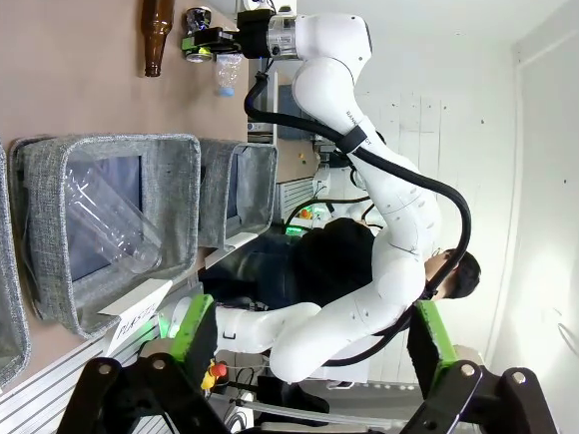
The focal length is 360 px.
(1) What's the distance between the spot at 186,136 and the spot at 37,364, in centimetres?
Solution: About 38.4 cm
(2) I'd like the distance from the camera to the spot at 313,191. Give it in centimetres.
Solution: About 289.3 cm
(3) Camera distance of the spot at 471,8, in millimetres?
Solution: About 2161 mm
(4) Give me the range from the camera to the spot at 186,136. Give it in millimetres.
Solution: About 510 mm
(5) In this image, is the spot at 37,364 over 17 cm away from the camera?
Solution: Yes
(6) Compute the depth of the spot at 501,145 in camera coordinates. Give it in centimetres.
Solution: About 275.1 cm
